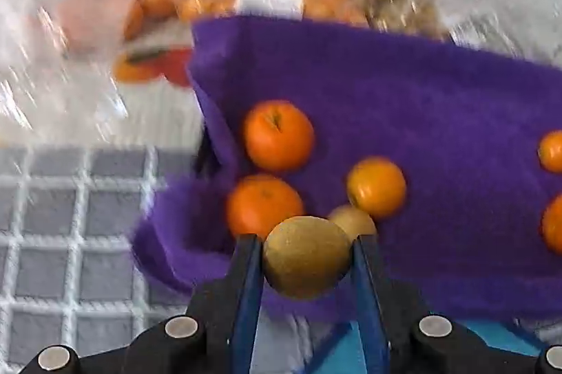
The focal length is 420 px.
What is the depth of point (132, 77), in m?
0.309
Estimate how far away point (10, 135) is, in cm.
23.6
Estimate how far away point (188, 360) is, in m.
0.069
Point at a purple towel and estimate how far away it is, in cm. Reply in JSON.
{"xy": [423, 101], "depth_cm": 32.2}
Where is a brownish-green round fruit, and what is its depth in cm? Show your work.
Pixel: (303, 258)
Edges: (307, 216), (307, 300)
Apparent size = 300 - 216 = 84 px
True size ≈ 2.5 cm
Depth = focal length · true size / apparent size = 420 · 2.5 / 84 = 12.5 cm
